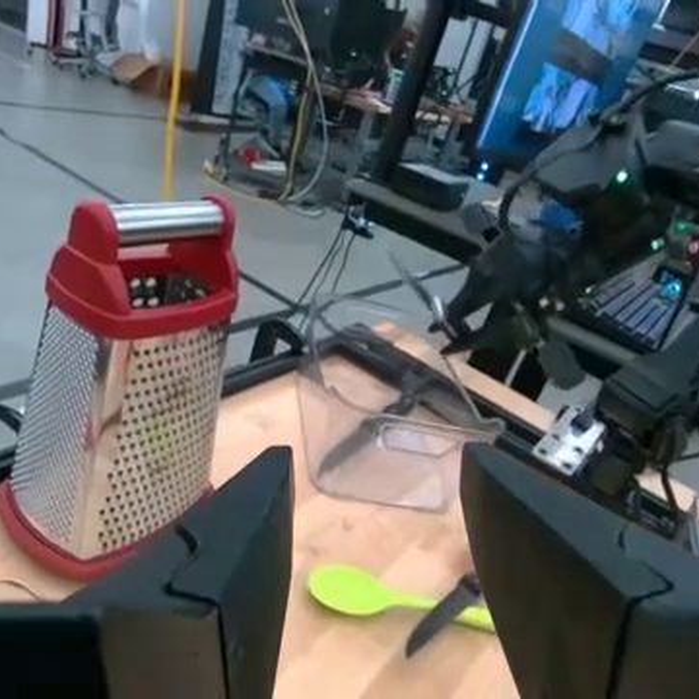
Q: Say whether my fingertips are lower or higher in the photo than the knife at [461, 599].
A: The fingertips are higher in the photo.
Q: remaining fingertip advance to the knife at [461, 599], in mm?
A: Around 303 mm forward.
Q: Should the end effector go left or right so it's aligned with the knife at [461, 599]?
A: Going by the photo, right.
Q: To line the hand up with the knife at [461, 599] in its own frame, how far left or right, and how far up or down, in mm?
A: The gripper should go 105 mm right and 294 mm down.
